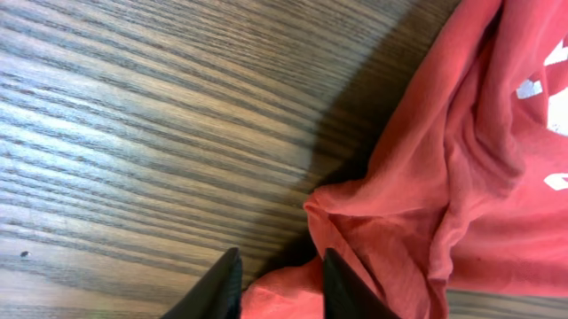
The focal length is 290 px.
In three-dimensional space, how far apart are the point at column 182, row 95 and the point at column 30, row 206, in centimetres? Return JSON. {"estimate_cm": 8.3}
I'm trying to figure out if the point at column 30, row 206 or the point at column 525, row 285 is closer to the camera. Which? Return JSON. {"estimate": "point at column 30, row 206"}
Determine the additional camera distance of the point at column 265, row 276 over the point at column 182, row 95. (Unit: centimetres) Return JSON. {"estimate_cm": 4.7}
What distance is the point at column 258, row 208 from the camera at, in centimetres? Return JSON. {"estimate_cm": 14.4}
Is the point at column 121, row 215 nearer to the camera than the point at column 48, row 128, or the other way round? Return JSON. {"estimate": "point at column 48, row 128"}
